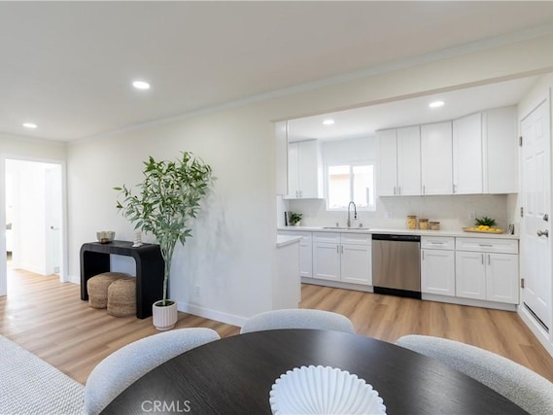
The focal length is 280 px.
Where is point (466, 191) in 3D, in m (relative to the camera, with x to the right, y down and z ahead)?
(2.52, -0.21, 3.90)

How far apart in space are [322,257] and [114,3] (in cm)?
395

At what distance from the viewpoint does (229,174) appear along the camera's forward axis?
10.3 feet

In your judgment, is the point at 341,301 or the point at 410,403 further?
the point at 341,301

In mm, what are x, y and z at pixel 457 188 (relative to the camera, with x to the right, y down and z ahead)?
(2457, -267, 3975)

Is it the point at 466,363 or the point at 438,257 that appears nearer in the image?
the point at 466,363

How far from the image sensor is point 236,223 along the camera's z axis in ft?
10.2

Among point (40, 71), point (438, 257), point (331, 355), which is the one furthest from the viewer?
point (438, 257)

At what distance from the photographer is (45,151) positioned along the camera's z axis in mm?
4438

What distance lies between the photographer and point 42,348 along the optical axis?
250 cm

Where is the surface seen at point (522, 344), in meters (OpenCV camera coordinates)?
(2.24, 1.25, 2.70)

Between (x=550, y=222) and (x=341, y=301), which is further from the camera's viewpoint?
(x=341, y=301)

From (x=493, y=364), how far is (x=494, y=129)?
3.55 metres

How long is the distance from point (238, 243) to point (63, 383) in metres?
1.81

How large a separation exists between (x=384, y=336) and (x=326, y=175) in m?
3.09

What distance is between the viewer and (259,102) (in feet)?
9.57

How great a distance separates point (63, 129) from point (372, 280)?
4968mm

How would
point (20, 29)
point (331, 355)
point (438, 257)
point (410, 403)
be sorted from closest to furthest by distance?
point (410, 403)
point (331, 355)
point (20, 29)
point (438, 257)

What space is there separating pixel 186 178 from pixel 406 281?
10.6 ft

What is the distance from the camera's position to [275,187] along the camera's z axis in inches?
116

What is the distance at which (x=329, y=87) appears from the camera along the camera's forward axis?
2556 mm

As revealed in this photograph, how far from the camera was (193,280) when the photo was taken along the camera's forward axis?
3.40 meters

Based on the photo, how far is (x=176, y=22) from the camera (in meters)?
1.69
